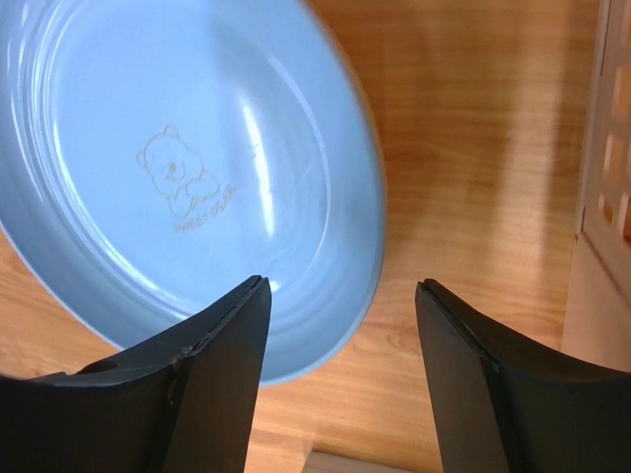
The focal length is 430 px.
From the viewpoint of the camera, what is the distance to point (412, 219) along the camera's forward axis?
0.601 feet

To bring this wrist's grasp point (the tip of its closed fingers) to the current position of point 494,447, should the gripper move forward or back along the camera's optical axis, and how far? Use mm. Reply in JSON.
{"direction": "back", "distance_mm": 81}

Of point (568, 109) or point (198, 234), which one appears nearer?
point (568, 109)

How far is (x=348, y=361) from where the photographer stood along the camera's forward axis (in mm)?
227

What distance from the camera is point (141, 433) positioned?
0.201ft

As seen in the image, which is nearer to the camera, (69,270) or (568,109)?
(568,109)

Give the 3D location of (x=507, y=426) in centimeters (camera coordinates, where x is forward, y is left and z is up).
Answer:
(6.3, -2.9, -2.9)

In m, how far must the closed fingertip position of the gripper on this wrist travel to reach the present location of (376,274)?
0.014

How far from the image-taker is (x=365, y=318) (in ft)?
0.698

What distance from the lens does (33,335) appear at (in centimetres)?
30.9

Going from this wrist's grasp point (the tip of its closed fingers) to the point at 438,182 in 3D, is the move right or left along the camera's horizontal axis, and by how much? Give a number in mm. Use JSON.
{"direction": "right", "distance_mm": 42}

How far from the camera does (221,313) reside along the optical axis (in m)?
0.109

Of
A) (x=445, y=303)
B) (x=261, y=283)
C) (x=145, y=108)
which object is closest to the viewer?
(x=445, y=303)

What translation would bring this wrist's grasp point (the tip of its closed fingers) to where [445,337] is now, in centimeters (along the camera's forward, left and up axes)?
(-4.9, -2.3, -0.8)

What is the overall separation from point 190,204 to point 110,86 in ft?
0.207

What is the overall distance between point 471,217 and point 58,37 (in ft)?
0.641

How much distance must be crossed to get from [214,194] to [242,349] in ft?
0.342

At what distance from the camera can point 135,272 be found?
23.3 cm

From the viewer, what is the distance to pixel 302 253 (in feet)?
0.641

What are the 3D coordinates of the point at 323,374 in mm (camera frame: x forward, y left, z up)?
(236, -5, -77)

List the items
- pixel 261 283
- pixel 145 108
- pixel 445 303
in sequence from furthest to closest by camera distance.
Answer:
1. pixel 145 108
2. pixel 261 283
3. pixel 445 303

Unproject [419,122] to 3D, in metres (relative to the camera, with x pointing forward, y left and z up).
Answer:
(0.166, -0.041, 0.045)

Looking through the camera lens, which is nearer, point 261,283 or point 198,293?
point 261,283

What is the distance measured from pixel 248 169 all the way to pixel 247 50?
4.9 cm

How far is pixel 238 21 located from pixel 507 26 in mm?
100

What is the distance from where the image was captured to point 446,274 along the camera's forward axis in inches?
7.42

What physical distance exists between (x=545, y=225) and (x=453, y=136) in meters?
0.052
